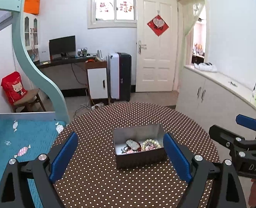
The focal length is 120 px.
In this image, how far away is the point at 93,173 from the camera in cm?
26.2

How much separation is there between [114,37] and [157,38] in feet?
2.62

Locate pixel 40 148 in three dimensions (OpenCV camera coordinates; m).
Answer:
(-0.561, 0.293, 0.576)

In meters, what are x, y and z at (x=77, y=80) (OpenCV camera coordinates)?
(-0.973, -0.447, 2.145)

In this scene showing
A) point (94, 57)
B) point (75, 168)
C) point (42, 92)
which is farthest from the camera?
point (42, 92)

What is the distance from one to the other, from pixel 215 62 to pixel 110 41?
1.74 meters

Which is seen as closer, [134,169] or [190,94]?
[134,169]

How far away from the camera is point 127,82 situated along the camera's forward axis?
187.0cm

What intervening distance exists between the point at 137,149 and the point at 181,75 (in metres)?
2.42

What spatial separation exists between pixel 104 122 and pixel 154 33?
2025 millimetres

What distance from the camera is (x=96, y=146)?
34.6cm

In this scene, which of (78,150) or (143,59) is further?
(143,59)

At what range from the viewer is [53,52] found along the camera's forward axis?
65.45 inches

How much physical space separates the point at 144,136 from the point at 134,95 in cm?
194.5

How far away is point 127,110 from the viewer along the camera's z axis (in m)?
0.53

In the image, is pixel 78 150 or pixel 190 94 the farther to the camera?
pixel 190 94

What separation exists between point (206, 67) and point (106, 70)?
128.3 cm

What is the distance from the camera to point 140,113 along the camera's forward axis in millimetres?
513

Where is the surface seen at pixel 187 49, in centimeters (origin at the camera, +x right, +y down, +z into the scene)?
(127.5, -113.1, 212.1)

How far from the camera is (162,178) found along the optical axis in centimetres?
25.2

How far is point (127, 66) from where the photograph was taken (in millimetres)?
1741

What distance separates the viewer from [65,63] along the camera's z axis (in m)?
1.50

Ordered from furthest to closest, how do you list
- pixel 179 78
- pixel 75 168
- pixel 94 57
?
1. pixel 179 78
2. pixel 94 57
3. pixel 75 168
